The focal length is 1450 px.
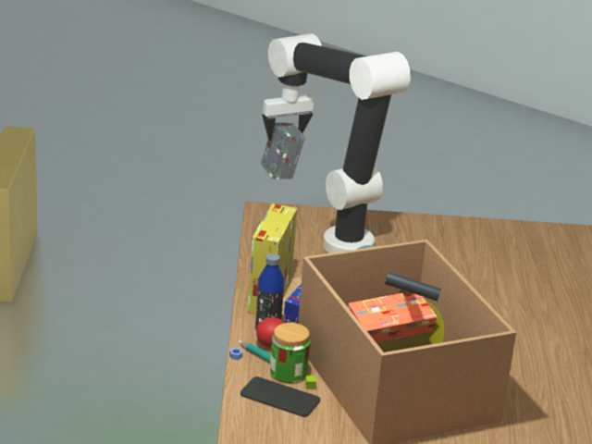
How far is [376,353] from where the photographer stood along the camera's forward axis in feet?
9.304

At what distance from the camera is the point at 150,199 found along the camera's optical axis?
5350 mm

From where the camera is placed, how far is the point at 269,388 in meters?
3.066

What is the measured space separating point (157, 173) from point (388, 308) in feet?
8.626

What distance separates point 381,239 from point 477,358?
82.9 centimetres

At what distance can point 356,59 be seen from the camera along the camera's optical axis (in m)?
3.347

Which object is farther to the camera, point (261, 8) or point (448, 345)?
point (261, 8)

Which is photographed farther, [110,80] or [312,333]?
[110,80]

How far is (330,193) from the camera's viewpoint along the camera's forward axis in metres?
3.565

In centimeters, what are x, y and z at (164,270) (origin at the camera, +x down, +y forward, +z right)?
(16.4, 489.9, -44.4)

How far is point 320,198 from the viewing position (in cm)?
545.0

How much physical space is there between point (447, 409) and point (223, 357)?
159.9 cm

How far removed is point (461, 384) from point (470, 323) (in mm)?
194

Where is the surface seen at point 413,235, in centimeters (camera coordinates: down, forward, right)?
(3.4, 372.8, 30.0)

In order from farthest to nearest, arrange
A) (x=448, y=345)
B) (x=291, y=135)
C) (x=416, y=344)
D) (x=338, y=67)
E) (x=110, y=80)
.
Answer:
(x=110, y=80) → (x=291, y=135) → (x=338, y=67) → (x=416, y=344) → (x=448, y=345)

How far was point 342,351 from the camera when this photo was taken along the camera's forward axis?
2.997 metres

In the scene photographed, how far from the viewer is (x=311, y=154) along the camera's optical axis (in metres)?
5.787

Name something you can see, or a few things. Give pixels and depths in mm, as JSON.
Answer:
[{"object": "marker", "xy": [256, 351], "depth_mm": 3176}, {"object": "hammer", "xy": [412, 287], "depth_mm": 2882}]
